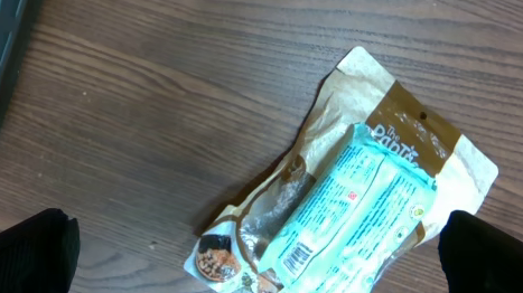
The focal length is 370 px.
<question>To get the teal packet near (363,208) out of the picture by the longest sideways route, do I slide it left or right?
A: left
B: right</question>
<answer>A</answer>
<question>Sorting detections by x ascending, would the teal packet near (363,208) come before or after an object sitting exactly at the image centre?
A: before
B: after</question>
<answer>B</answer>
